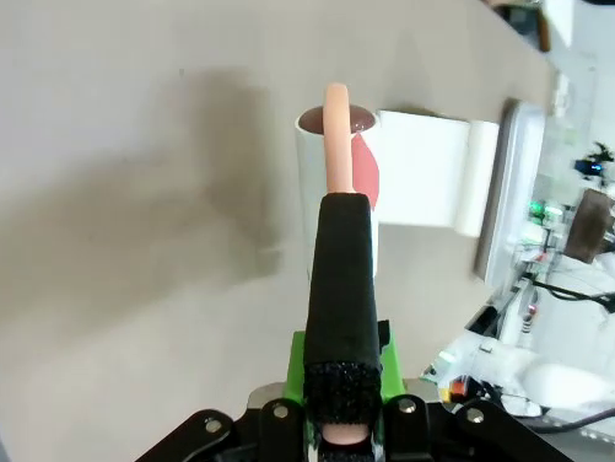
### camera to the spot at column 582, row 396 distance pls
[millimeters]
855 millimeters.

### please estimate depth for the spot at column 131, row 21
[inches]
Roughly 7.4 inches.

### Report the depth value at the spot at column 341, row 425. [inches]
The depth is 4.2 inches.

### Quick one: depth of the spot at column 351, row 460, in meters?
That's 0.109 meters.

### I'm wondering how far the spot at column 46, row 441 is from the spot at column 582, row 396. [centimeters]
I get 105.8 centimeters.

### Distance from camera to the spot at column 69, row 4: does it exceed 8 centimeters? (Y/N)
Y

